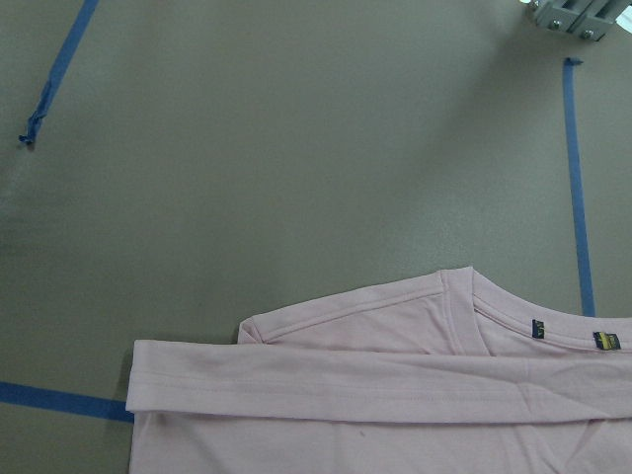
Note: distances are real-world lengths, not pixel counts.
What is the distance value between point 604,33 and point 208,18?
0.352 meters

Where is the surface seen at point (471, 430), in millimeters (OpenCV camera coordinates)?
(94, 115, 278)

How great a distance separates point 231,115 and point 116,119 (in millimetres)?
79

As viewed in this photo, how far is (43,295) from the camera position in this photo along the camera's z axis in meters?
0.266

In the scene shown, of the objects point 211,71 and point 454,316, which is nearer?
point 454,316

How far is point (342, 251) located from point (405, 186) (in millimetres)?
72

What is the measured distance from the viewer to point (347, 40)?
378 millimetres

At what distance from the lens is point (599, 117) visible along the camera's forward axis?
394 mm

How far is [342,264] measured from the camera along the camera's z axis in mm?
304

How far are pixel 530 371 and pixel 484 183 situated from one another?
13.8 centimetres

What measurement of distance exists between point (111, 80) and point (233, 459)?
0.870 ft

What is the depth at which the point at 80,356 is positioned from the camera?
0.257m

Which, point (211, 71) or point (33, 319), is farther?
point (211, 71)

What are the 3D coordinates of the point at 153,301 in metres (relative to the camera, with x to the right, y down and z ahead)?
(-0.098, 0.037, 0.275)

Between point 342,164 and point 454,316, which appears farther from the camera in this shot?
point 342,164

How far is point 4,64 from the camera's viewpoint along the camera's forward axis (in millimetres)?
317

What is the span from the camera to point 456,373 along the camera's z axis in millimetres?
288

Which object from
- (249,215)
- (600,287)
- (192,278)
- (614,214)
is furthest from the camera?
(614,214)

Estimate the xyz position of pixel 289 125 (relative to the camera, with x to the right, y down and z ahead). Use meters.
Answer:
(-0.020, -0.083, 0.337)

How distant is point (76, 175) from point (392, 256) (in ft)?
0.702

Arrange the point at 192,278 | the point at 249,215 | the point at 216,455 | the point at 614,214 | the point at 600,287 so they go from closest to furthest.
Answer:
the point at 216,455 < the point at 192,278 < the point at 249,215 < the point at 600,287 < the point at 614,214

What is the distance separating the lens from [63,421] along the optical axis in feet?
0.801

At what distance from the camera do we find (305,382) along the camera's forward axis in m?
0.270
